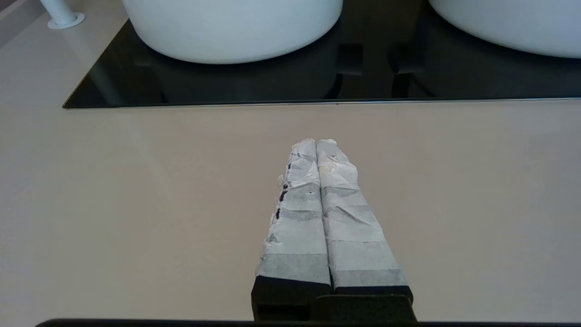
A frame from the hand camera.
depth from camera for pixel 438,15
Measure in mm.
About 437mm.
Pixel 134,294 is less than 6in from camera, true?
No.
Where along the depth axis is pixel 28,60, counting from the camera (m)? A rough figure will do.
About 0.43m.
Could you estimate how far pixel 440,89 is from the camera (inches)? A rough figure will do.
About 13in.
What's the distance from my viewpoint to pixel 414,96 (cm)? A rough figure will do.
About 33cm.
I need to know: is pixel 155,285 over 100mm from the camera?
Yes.
